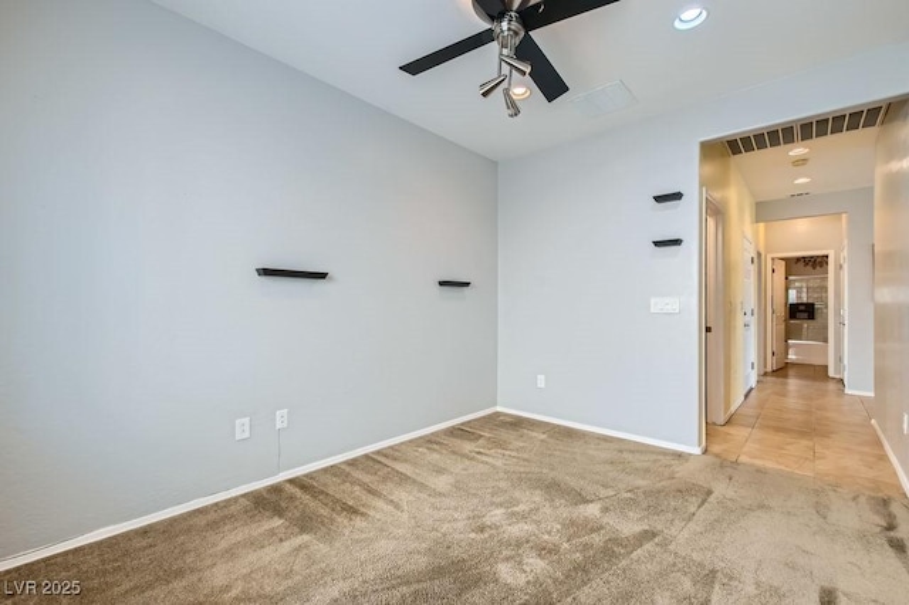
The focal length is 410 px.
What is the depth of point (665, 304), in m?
3.141
